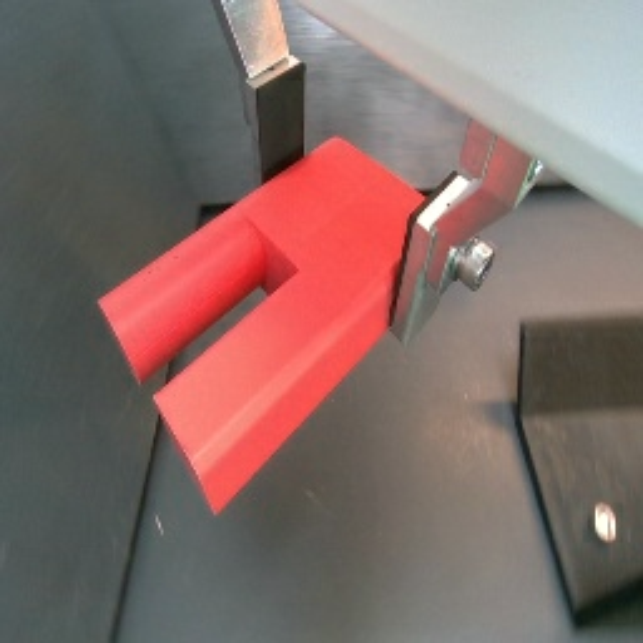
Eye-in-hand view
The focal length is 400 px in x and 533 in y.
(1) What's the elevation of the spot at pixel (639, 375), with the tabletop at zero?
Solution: Measured up from the tabletop, the spot at pixel (639, 375) is at 1.9 centimetres.
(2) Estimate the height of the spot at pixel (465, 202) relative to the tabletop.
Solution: The spot at pixel (465, 202) is 13.4 centimetres above the tabletop.
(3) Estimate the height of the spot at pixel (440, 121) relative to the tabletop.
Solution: Relative to the tabletop, the height of the spot at pixel (440, 121) is 3.7 centimetres.
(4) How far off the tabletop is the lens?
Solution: The lens's height over the tabletop is 20.5 centimetres.
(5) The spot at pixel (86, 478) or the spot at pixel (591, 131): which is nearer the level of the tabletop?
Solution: The one that's lower is the spot at pixel (86, 478).
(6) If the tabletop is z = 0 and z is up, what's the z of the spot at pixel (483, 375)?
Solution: The spot at pixel (483, 375) is 0.0 centimetres above the tabletop.
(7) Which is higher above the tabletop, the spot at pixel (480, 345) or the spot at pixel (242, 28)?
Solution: The one that's higher is the spot at pixel (242, 28).
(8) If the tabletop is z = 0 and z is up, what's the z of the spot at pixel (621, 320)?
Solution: Measured up from the tabletop, the spot at pixel (621, 320) is at 3.6 centimetres.
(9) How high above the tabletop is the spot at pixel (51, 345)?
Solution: Measured up from the tabletop, the spot at pixel (51, 345) is at 5.4 centimetres.
